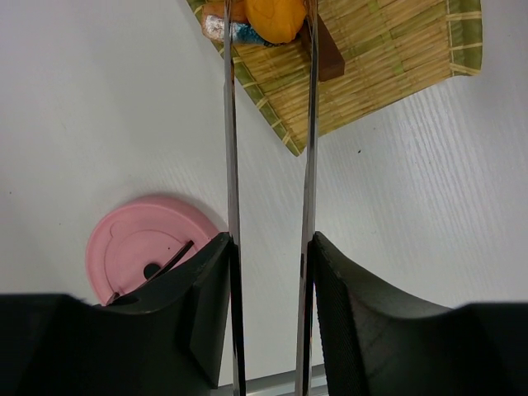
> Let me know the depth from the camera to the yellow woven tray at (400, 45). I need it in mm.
around 202 mm
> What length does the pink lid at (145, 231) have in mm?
around 110 mm
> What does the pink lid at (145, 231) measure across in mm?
around 56 mm
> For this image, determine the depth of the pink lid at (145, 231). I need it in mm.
around 260 mm
